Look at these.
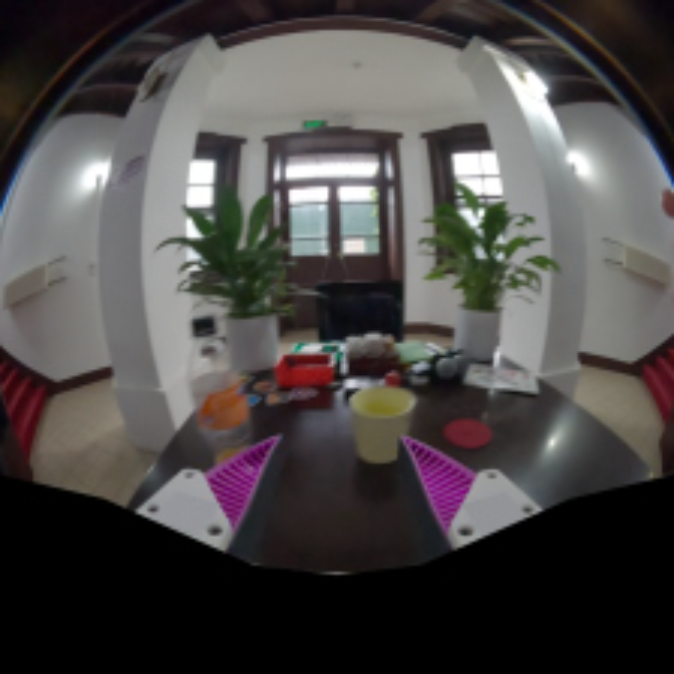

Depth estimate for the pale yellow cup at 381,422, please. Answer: 11.3 inches
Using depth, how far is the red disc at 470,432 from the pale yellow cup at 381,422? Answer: 7.0 inches
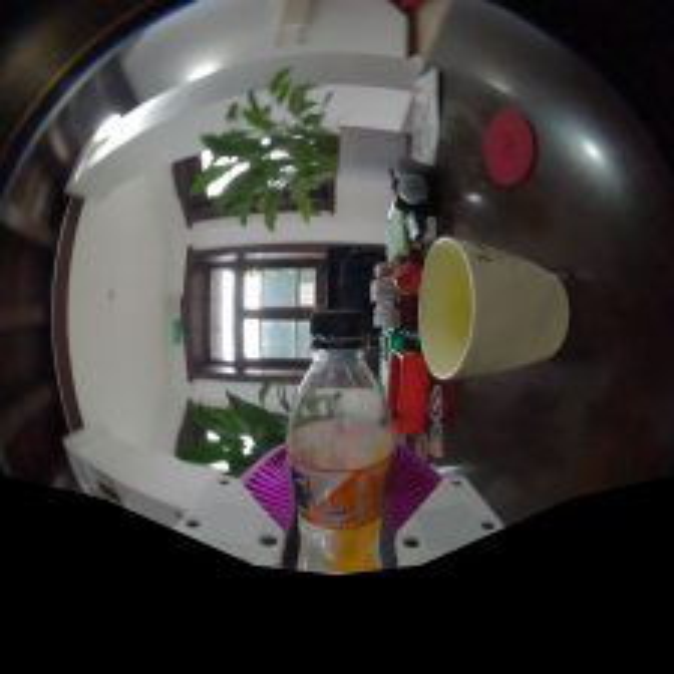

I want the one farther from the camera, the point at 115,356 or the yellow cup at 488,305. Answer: the point at 115,356
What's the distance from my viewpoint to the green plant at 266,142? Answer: 18.3 inches
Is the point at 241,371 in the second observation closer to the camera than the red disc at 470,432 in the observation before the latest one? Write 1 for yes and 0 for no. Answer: 0
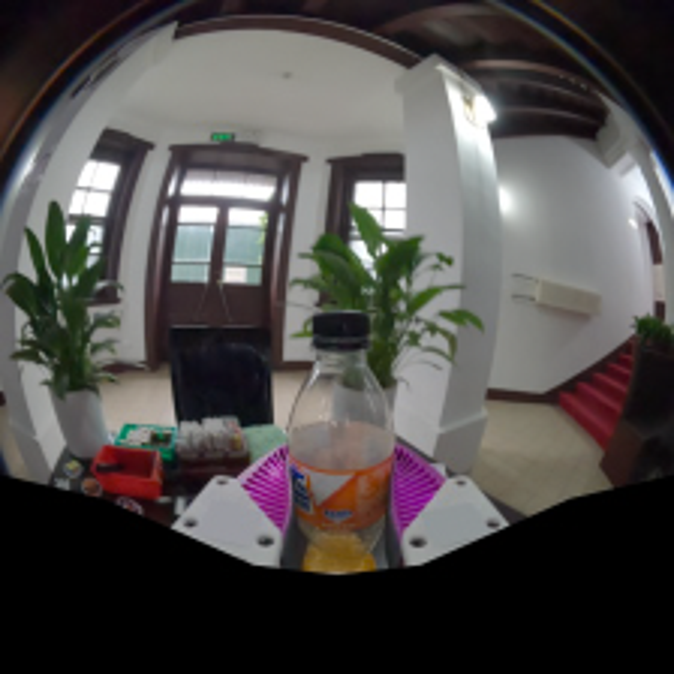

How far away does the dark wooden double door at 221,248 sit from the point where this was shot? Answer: 125.8 inches
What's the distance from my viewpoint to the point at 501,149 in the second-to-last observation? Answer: 6.0 inches
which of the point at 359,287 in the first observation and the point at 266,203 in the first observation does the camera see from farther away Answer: the point at 359,287 in the first observation
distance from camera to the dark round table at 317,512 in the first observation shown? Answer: 9.4 inches
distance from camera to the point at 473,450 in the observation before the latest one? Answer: 9.5 inches
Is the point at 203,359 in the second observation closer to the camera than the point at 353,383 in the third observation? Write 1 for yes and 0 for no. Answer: 0
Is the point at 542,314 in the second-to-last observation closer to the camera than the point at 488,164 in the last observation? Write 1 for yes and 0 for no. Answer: 1
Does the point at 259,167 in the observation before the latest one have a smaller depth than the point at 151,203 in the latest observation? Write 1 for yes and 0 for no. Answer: 1
